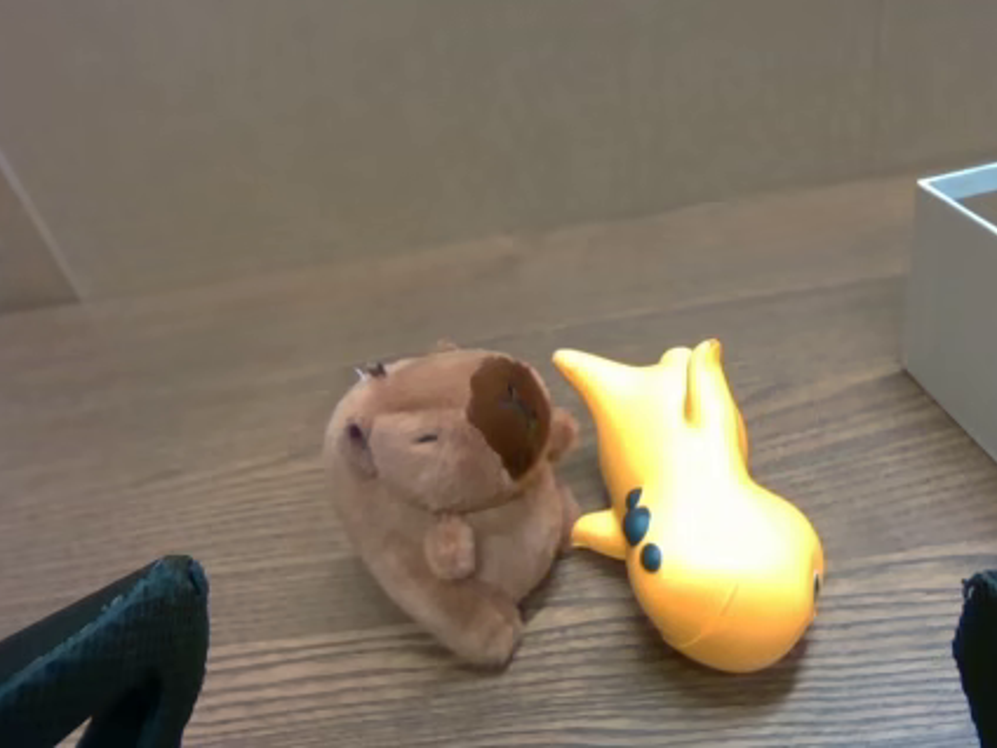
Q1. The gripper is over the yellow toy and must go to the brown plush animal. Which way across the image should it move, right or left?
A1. Left.

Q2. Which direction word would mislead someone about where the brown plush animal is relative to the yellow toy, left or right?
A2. Right.

